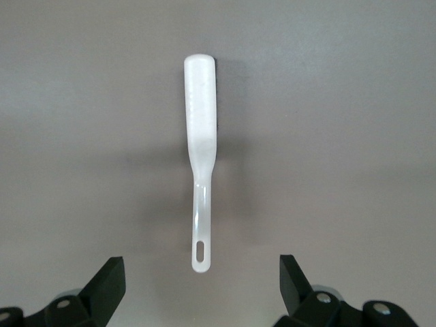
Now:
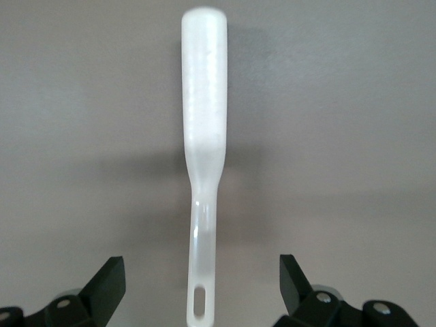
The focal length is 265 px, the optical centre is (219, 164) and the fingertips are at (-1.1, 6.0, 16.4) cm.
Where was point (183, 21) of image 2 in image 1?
[185, 63]
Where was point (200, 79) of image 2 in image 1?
[197, 102]
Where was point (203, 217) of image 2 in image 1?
[202, 195]
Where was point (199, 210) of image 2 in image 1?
[199, 190]
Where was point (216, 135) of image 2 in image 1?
[209, 139]
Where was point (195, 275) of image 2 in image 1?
[197, 235]
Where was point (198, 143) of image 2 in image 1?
[197, 144]
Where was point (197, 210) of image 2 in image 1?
[197, 189]
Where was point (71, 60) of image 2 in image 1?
[105, 85]
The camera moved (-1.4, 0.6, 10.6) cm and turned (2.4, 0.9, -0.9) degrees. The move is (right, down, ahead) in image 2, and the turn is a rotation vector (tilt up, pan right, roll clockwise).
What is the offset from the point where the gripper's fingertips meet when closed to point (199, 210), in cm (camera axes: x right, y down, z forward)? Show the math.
Same point in image 1: (199, 190)
Lens distortion: small
Corrected for the turn = (199, 190) rotated by (-2.4, -0.9, 0.9) degrees = (194, 201)
Disparity in y = 201 - 210 = -9 px, too small to triangulate
Depth by eye ~ 24.9 cm
Right of the camera = (x - centre x) * depth / focal length = (199 - 219) * 24.9 / 265 = -1.9 cm
Down from the camera = (y - centre y) * depth / focal length = (210 - 164) * 24.9 / 265 = 4.3 cm
From the fingertips = (right, down, depth) - fingertips = (-1.9, 4.3, 24.9) - (-1.1, 6.0, 16.4) = (-0.8, -1.7, 8.5) cm
Between the fingers? no
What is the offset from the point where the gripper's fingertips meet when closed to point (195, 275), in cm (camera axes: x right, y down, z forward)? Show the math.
Same point in image 1: (197, 235)
Lens distortion: small
Corrected for the turn = (197, 235) rotated by (-2.4, -0.9, 0.9) degrees = (191, 247)
Disparity in y = 247 - 275 = -28 px
Pixels from centre = 247 - 164 = 83 px
Depth = (focal length * move down - pixels from centre * move ahead) / disparity = (265 * 0.6 - 83 * 10.6) / (-28) = (159 - 879.8) / (-28) = -720.8 / (-28) = 25.7 cm
Right of the camera = (x - centre x) * depth / focal length = (195 - 219) * 25.7 / 265 = -2.3 cm
Down from the camera = (y - centre y) * depth / focal length = (275 - 164) * 25.7 / 265 = 10.8 cm
From the fingertips = (right, down, depth) - fingertips = (-2.3, 10.8, 25.7) - (-1.1, 6.0, 16.4) = (-1.2, 4.8, 9.3) cm
Between the fingers? no
